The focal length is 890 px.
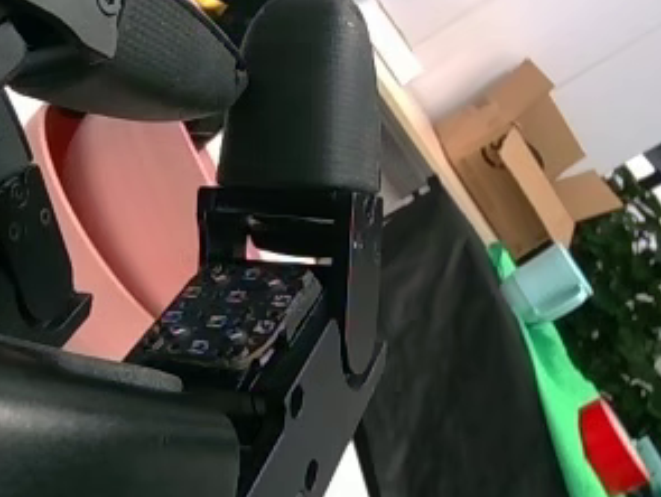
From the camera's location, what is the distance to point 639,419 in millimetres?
3953

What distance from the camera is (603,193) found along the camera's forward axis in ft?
7.907

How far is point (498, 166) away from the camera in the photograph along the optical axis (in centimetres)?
224.2

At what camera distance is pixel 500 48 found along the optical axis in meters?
2.355

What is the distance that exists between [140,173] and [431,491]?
715 millimetres

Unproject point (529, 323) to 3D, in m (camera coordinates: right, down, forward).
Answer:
(0.242, 0.091, 1.112)

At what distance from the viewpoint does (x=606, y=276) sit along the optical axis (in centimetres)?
406.9

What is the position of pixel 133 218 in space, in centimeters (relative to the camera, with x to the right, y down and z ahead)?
(-8.2, -1.2, 36.0)

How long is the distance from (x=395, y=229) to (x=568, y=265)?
224mm

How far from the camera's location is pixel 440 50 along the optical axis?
2319 millimetres

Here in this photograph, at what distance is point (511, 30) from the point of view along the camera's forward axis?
233.3 cm

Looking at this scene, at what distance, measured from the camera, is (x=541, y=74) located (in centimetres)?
231.1

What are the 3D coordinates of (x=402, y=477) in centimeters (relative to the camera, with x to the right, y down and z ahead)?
(7.9, 25.7, 101.2)

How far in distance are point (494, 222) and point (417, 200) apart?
110.6 cm

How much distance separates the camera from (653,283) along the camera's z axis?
402.6cm

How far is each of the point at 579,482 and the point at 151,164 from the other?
69.1 cm
